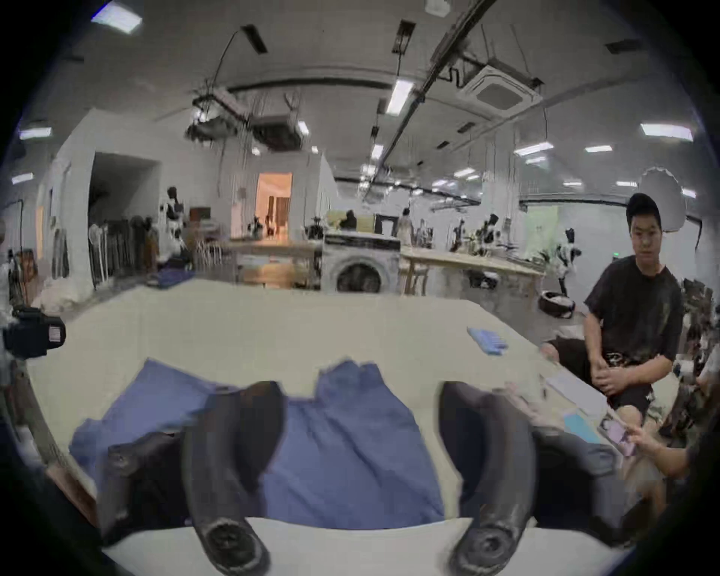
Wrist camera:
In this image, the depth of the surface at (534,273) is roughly 1.7 metres.
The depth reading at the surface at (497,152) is 4.8 metres.
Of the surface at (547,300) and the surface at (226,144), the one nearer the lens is the surface at (547,300).
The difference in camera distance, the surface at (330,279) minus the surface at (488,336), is 0.9 metres.
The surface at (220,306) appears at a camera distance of 0.8 metres.
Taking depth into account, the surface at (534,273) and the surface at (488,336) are 1.7 metres apart.
